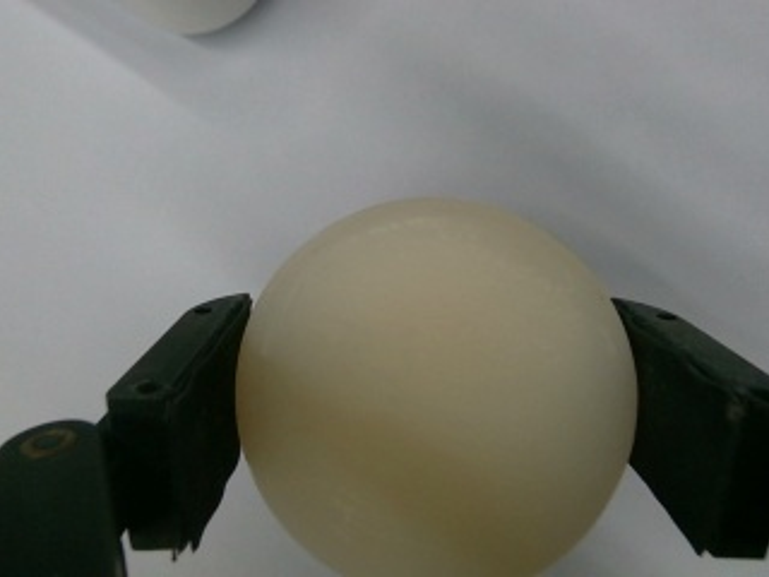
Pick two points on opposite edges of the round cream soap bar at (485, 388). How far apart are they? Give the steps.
Actual size: about 6.3 cm
Edges: (239, 388), (635, 388)
Size in pixels = 635 - 239 = 396 px
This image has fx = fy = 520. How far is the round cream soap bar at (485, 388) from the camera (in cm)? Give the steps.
Distance from the camera = focal length * actual size / size in pixels = 520 * 6.3 / 396 = 8.3 cm
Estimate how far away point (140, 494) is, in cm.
6.6
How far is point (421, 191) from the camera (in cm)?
13.9
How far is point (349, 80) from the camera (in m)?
0.142
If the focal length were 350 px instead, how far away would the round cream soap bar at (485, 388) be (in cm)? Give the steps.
Distance from the camera = focal length * actual size / size in pixels = 350 * 6.3 / 396 = 5.6 cm
